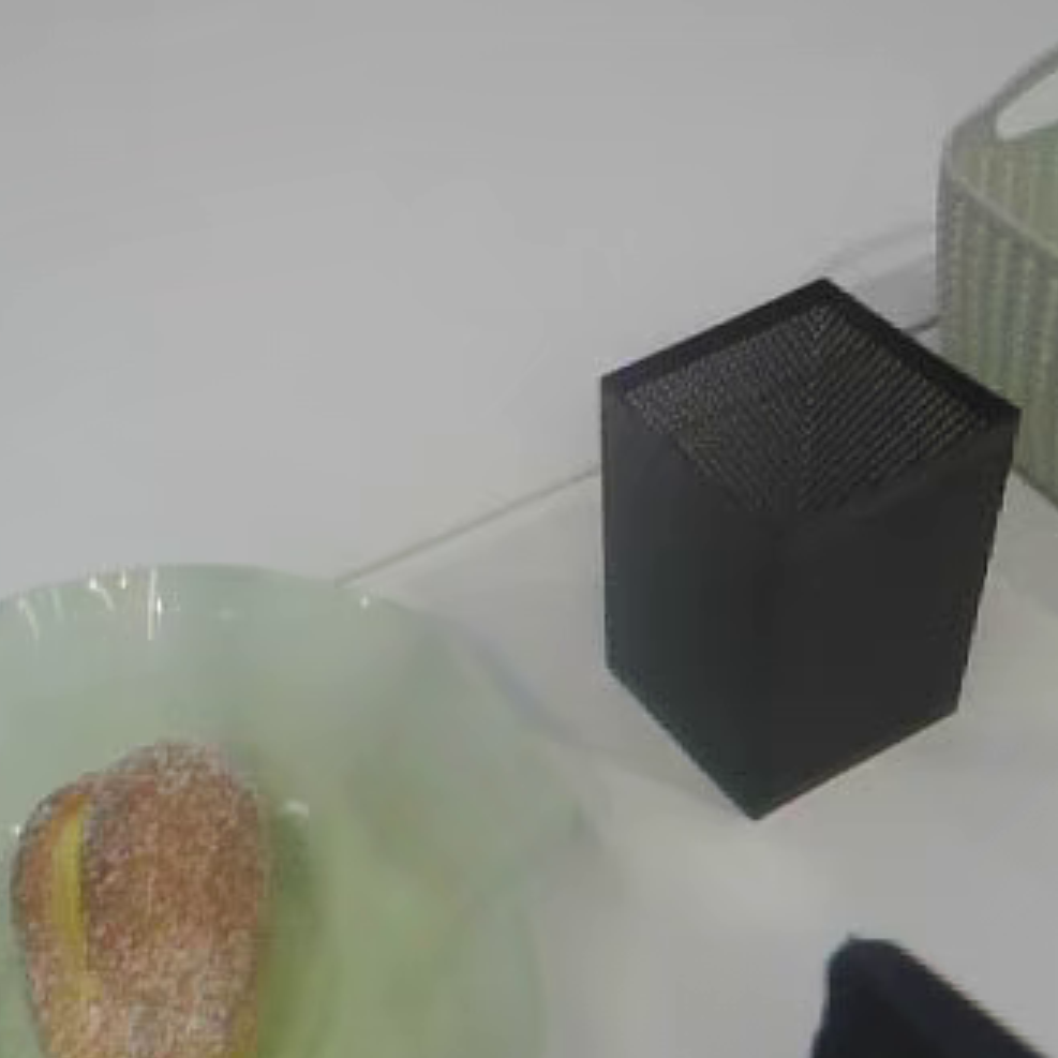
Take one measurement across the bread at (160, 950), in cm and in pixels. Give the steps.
Real size ≈ 5.5 cm
Edge pixels: (20, 950), (258, 950)
Apparent size = 258 - 20 = 238 px
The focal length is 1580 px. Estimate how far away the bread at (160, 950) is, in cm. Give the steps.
Depth = focal length × real size / apparent size = 1580 × 5.5 / 238 = 36.5 cm
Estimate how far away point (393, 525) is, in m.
0.529
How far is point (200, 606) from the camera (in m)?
0.450
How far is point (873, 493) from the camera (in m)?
0.358
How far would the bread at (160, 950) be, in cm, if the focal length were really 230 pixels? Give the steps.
Depth = focal length × real size / apparent size = 230 × 5.5 / 238 = 5.3 cm
